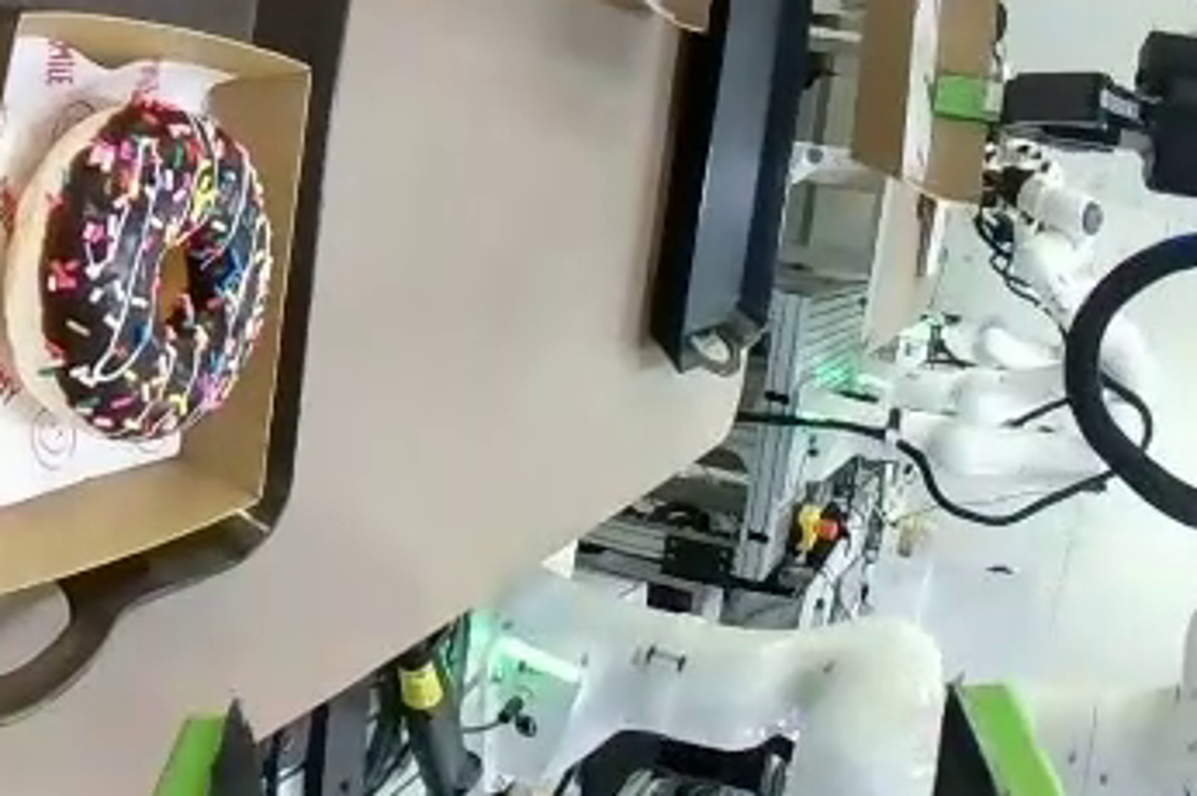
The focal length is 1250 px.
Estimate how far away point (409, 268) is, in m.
0.543
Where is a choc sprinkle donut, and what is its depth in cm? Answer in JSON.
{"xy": [143, 181], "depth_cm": 31.0}
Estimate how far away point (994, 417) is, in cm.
293.0
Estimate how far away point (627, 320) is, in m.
0.836
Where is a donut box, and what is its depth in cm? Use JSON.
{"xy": [32, 493], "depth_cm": 33.4}
